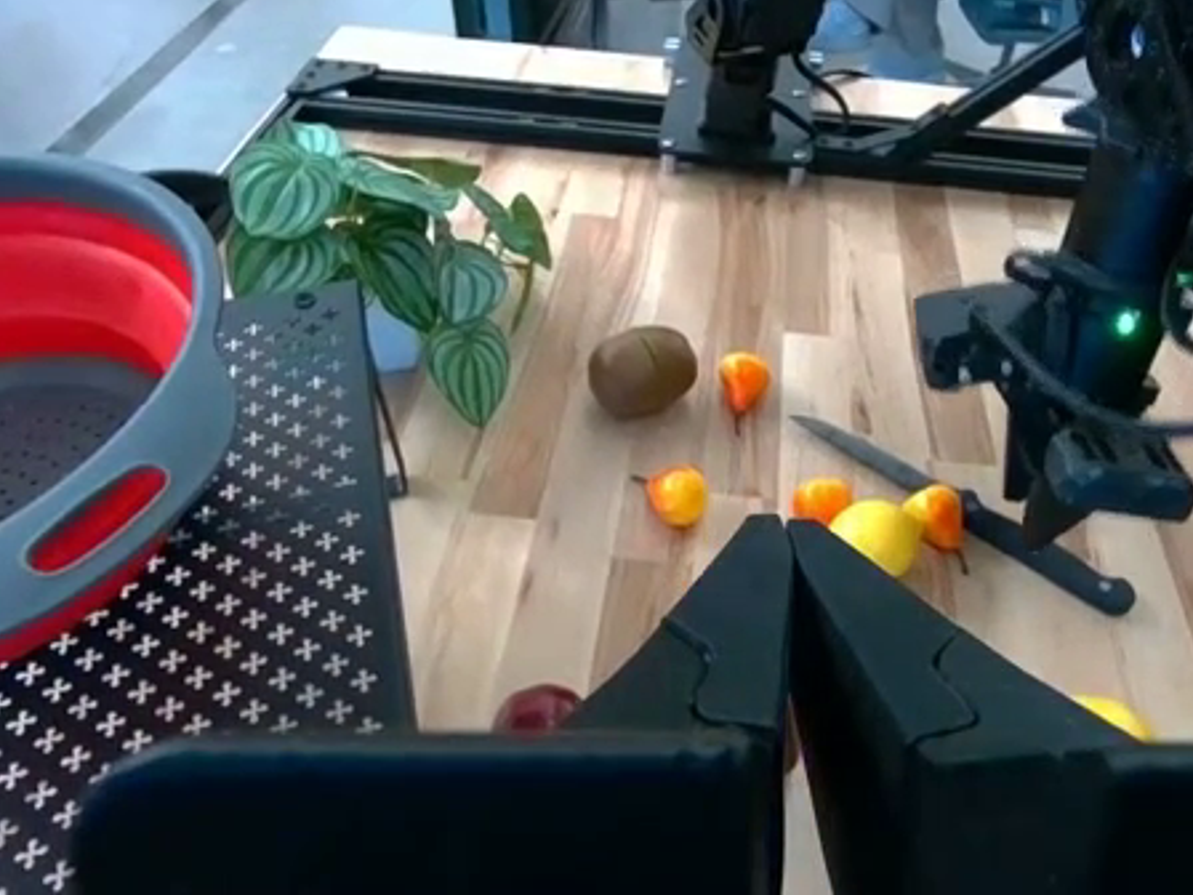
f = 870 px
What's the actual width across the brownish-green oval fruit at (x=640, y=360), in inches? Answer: The physical width of the brownish-green oval fruit at (x=640, y=360) comes out to 2.5 in.
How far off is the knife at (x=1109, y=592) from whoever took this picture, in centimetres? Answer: Looking through the camera, the knife at (x=1109, y=592) is about 45.5 cm away.
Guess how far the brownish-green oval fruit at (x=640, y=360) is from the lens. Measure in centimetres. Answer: The camera is separated from the brownish-green oval fruit at (x=640, y=360) by 50.7 cm.
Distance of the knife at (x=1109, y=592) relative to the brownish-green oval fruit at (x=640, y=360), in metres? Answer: The segment joining the brownish-green oval fruit at (x=640, y=360) and the knife at (x=1109, y=592) has a length of 0.287 m.
